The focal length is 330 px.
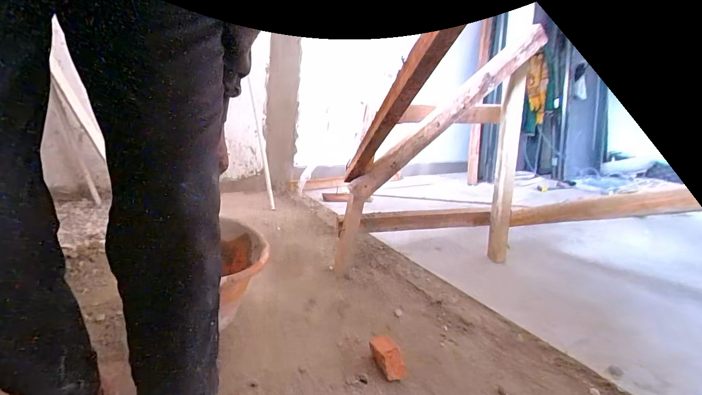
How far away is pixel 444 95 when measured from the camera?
0.90 metres

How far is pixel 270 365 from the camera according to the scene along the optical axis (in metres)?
0.71

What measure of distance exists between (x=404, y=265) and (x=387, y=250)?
0.10 m

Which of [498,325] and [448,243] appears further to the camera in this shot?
[448,243]

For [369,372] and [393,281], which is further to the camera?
[393,281]

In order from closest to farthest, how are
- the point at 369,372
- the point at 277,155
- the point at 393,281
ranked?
the point at 369,372
the point at 393,281
the point at 277,155

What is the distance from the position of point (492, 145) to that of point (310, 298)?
170.6cm

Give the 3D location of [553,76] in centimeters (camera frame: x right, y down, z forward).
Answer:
(145.7, -86.9, 239.7)

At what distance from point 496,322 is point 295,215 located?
3.206 feet

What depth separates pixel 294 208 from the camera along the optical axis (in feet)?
5.34

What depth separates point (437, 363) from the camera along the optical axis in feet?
2.58

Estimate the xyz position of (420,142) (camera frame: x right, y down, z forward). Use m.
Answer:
(0.190, -0.152, 0.914)

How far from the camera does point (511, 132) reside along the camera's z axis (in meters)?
0.96

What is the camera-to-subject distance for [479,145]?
7.244 feet

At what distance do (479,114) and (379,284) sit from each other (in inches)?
24.22

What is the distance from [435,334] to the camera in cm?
86.6

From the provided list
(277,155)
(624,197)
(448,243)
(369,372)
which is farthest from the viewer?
(277,155)

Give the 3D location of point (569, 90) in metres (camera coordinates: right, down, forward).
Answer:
(1.528, -0.748, 2.329)

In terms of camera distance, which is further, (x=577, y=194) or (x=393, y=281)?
(x=577, y=194)

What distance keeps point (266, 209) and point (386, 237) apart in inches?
22.42

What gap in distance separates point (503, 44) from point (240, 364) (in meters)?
1.00

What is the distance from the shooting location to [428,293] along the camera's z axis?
3.289 ft

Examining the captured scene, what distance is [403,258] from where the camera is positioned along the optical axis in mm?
1159
